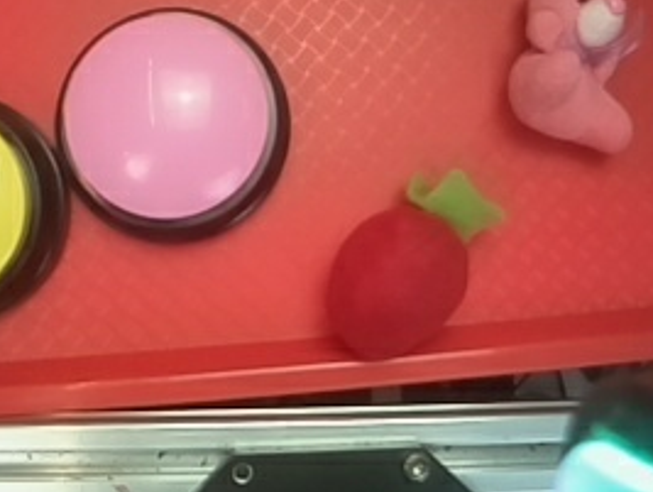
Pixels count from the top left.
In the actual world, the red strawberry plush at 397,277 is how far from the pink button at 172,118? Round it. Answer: 10 cm
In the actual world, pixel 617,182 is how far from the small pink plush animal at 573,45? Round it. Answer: 7 cm
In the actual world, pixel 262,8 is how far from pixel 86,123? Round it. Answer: 9 cm
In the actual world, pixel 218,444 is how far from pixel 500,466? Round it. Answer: 11 cm
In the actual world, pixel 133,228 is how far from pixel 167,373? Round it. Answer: 6 cm
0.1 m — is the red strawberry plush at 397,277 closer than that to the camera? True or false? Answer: false
